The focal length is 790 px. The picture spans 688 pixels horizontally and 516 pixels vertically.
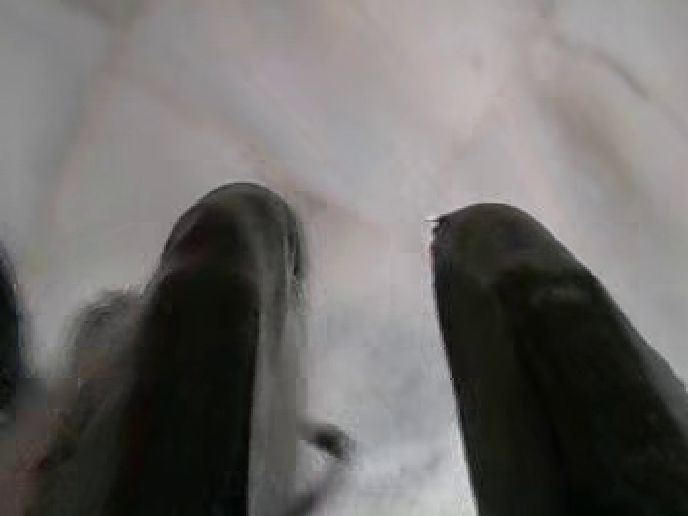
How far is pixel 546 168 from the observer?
630mm

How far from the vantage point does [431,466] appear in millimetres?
651

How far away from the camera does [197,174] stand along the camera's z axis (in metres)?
0.608

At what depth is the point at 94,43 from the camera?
58.8 cm

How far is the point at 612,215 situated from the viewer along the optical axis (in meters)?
0.640

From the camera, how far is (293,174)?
614 mm

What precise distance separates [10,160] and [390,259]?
1.009ft

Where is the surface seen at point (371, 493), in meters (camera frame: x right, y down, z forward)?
(0.020, 0.188, 0.650)

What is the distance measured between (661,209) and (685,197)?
0.071 ft

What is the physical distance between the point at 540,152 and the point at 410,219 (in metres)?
0.118

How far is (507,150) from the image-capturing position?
0.626 meters

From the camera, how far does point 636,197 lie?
2.097 feet

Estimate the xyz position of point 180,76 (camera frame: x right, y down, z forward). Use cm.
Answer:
(-12.9, -14.2, 59.7)

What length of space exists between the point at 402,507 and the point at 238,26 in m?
0.406

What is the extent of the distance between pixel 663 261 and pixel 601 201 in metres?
0.073

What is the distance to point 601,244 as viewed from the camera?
2.107 ft

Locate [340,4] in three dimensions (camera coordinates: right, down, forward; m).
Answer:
(-0.004, -0.200, 0.599)

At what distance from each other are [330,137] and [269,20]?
10.3cm
